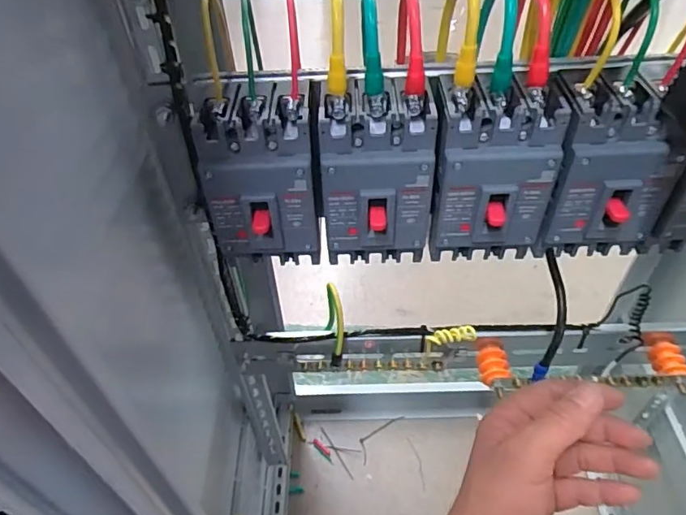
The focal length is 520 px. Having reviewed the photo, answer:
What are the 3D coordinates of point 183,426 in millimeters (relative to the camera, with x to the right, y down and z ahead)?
(-153, 161, 490)

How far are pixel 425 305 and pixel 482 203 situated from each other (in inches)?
33.72

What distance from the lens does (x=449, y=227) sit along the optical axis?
0.380 metres

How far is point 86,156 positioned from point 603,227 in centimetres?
35.2

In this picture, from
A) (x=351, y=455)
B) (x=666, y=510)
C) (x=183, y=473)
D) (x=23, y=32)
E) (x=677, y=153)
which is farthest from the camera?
(x=351, y=455)

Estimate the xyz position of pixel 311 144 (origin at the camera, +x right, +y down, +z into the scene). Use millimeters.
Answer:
(-21, -74, 337)

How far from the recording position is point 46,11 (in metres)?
0.296

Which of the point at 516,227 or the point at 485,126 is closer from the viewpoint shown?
the point at 485,126

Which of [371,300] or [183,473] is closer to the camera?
[183,473]

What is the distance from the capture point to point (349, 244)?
1.272 feet

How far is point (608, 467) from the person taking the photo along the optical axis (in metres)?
0.349

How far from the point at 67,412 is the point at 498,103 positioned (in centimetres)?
31.4

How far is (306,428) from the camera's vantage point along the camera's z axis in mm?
976

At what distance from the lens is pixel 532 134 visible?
33.6 centimetres

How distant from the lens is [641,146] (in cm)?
33.7

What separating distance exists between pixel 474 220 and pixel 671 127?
13.2 centimetres

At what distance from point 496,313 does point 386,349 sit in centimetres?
65.5

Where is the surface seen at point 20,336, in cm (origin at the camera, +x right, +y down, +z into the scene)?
(-14.1, 3.5, 22.3)

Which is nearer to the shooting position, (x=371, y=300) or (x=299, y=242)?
(x=299, y=242)

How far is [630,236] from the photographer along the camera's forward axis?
38.4 centimetres

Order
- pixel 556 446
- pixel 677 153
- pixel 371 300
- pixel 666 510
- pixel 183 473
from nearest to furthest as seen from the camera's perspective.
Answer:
1. pixel 556 446
2. pixel 677 153
3. pixel 183 473
4. pixel 666 510
5. pixel 371 300

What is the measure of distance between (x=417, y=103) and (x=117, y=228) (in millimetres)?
229

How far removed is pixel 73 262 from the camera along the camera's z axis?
30.3 cm
